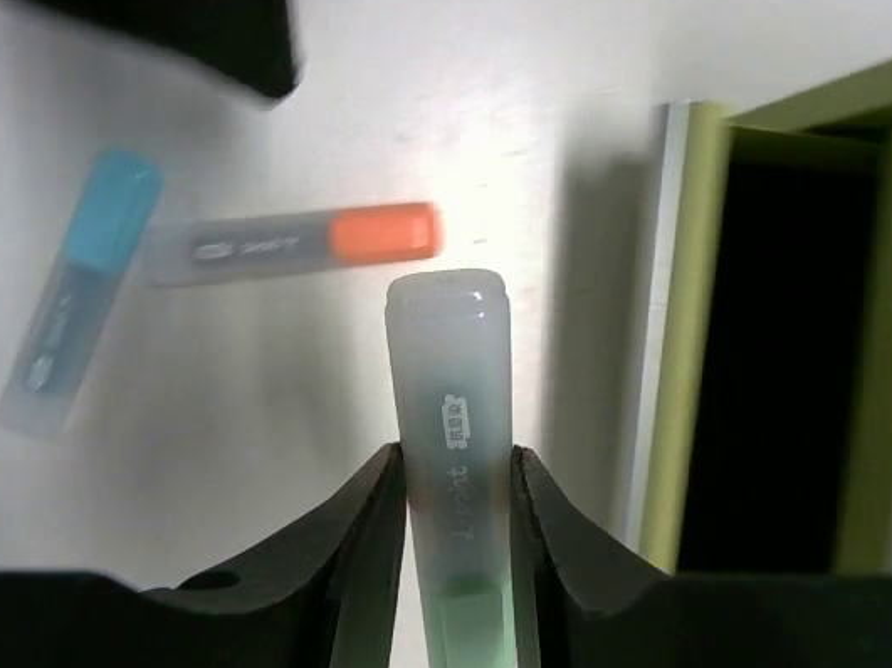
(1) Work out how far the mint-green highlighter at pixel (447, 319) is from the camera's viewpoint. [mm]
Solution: Roughly 129 millimeters from the viewpoint.
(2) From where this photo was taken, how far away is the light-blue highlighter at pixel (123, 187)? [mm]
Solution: The depth is 248 millimeters.
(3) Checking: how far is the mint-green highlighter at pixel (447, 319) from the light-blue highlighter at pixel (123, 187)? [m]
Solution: I'd say 0.188 meters.
